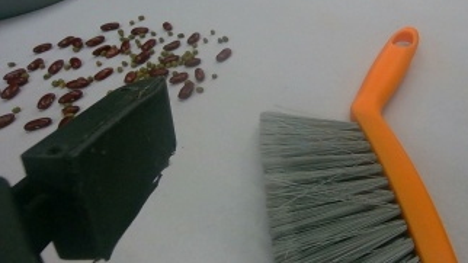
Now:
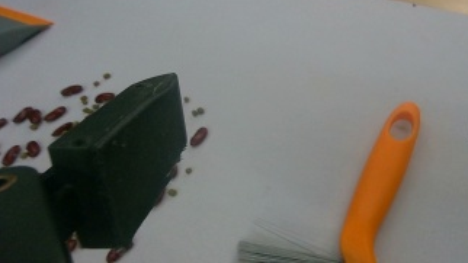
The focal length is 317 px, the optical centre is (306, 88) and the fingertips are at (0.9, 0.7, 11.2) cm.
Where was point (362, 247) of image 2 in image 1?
[371, 110]
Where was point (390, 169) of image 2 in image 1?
[394, 63]
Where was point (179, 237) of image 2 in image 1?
[206, 119]
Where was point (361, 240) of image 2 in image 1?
[370, 106]
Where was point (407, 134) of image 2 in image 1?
[408, 46]
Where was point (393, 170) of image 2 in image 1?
[397, 64]
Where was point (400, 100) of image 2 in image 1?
[401, 27]
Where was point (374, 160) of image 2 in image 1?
[380, 59]
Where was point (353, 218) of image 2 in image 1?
[364, 93]
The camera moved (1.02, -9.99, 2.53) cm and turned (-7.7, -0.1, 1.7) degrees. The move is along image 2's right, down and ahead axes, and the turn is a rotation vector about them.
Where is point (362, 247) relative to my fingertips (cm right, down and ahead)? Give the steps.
In image 1: (371, 110)
Lens distortion: small
Corrected for the turn = (371, 110) rotated by (7.7, 0.1, -1.7) degrees = (372, 65)
Shift in y = 65 - 247 = -182 px
Pixels from centre = 65 - 88 = -23 px
Depth = (focal length · move down - pixels from centre · move ahead) / shift = (317 · (-9.99) - (-23) · 2.53) / (-182) = (-3166.83 - (-58.19)) / (-182) = -3108.64 / (-182) = 17.1 cm
Right of the camera = (x - centre x) · depth / focal length = (362 - 306) · 17.1 / 317 = 3.0 cm
Down from the camera = (y - centre y) · depth / focal length = (247 - 88) · 17.1 / 317 = 8.6 cm
Offset = (right, down, depth) - fingertips = (3.0, 8.6, 17.1) - (0.9, 0.7, 11.2) = (2.1, 7.9, 5.9) cm
Between the fingers? no
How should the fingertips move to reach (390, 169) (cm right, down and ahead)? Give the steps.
In image 1: (394, 63)
Lens distortion: small
Corrected for the turn = (394, 63) rotated by (7.7, 0.1, -1.7) degrees = (395, 17)
Shift in y = 17 - 169 = -152 px
Pixels from centre = 17 - 88 = -71 px
Depth = (focal length · move down - pixels from centre · move ahead) / shift = (317 · (-9.99) - (-71) · 2.53) / (-152) = (-3166.83 - (-179.63)) / (-152) = -2987.2 / (-152) = 19.7 cm
Right of the camera = (x - centre x) · depth / focal length = (390 - 306) · 19.7 / 317 = 5.2 cm
Down from the camera = (y - centre y) · depth / focal length = (169 - 88) · 19.7 / 317 = 5.0 cm
Offset = (right, down, depth) - fingertips = (5.2, 5.0, 19.7) - (0.9, 0.7, 11.2) = (4.3, 4.3, 8.5) cm
Between the fingers? no
